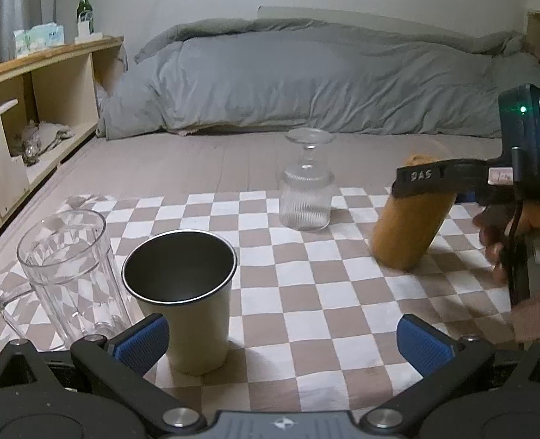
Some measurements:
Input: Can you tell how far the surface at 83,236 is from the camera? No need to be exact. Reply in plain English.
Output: The depth of the surface at 83,236 is 25cm.
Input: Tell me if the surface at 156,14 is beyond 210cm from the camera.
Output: nope
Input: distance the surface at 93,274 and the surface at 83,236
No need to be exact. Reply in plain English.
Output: Measured point to point, the surface at 93,274 and the surface at 83,236 are 5cm apart.
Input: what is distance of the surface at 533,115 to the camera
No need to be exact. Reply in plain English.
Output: The surface at 533,115 has a depth from the camera of 19cm.
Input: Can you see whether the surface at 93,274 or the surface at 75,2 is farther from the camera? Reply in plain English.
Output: Measured from the camera, the farther of the surface at 93,274 and the surface at 75,2 is the surface at 75,2.
